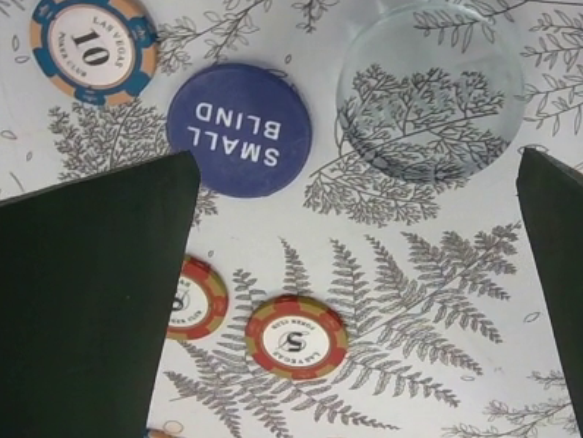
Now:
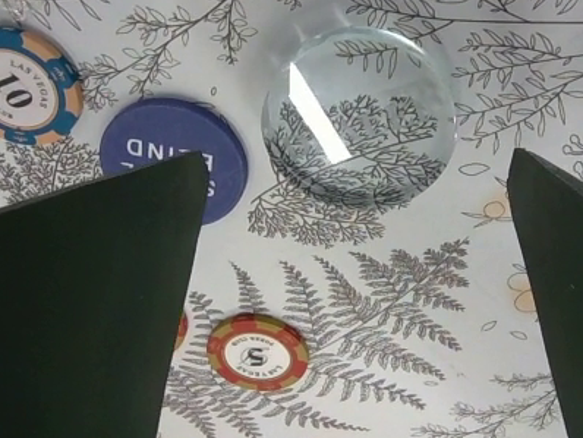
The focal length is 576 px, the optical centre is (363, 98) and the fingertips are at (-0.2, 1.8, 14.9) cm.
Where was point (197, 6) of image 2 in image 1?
out of view
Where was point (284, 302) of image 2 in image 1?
[330, 284]
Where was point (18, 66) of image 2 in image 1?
[100, 23]
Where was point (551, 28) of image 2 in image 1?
out of view
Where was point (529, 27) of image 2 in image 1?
out of view
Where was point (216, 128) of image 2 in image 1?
[286, 96]
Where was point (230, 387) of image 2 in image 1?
[263, 375]
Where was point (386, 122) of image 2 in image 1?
[455, 96]
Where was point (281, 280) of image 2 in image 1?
[330, 260]
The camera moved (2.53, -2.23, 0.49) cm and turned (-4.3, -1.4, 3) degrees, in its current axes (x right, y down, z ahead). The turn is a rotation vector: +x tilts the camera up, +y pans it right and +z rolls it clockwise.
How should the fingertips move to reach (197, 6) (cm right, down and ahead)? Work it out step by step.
Same point in image 1: out of view, so can't triangulate
Estimated depth ≈ 16.2 cm
Right of the camera = (x - centre x) × depth / focal length = (197 - 363) × 16.2 / 576 = -4.7 cm
Down from the camera = (y - centre y) × depth / focal length = (6 - 98) × 16.2 / 576 = -2.6 cm
Offset = (right, down, depth) - fingertips = (-4.7, -2.6, 16.2) - (-0.2, 1.8, 14.9) = (-4.5, -4.4, 1.3) cm
Is that point where the fingertips would close? no
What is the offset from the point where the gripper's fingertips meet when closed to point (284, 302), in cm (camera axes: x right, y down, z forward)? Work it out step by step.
Same point in image 1: (330, 284)
Lens distortion: small
Without the rotation = (330, 284) rotated by (4.3, 1.4, -3) degrees = (353, 238)
Parallax in x = 353 - 284 = 69 px
Pixels from centre = 353 - 363 = -10 px
Depth = (focal length × move right - pixels from centre × move ahead) / parallax = (576 × 2.53 - (-10) × 0.49) / 69 = (1457.28 - (-4.9)) / 69 = 1462.18 / 69 = 21.2 cm
Right of the camera = (x - centre x) × depth / focal length = (284 - 363) × 21.2 / 576 = -2.9 cm
Down from the camera = (y - centre y) × depth / focal length = (302 - 98) × 21.2 / 576 = 7.5 cm
Offset = (right, down, depth) - fingertips = (-2.9, 7.5, 21.2) - (-0.2, 1.8, 14.9) = (-2.7, 5.7, 6.3) cm
Is that point where the fingertips would close? no
